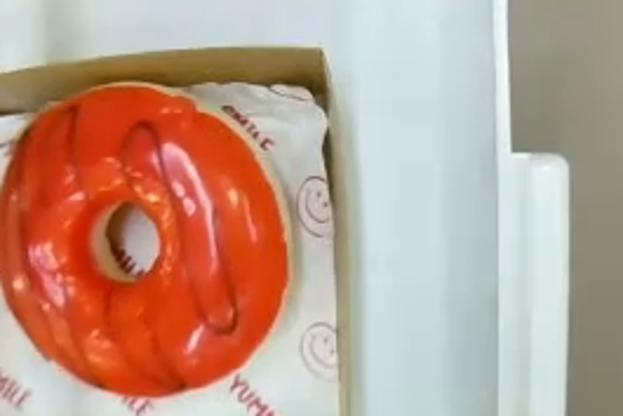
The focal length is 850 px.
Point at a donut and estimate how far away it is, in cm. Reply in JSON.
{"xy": [170, 330], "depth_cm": 23.3}
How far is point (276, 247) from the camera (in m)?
0.232
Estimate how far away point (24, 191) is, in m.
0.234
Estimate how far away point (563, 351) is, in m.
0.220
